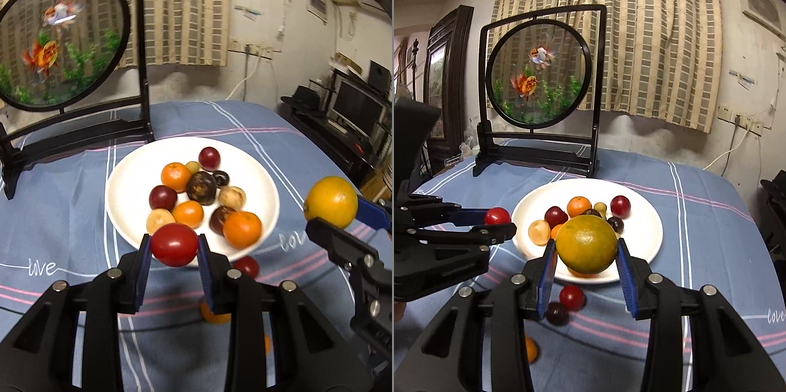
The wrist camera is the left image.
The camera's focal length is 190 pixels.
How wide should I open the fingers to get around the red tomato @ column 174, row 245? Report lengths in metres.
0.029m.
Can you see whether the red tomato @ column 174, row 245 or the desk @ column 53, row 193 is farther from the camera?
The desk.
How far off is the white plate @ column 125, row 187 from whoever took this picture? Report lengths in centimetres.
28.0cm.
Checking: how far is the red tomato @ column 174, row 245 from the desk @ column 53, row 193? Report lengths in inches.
11.2in.
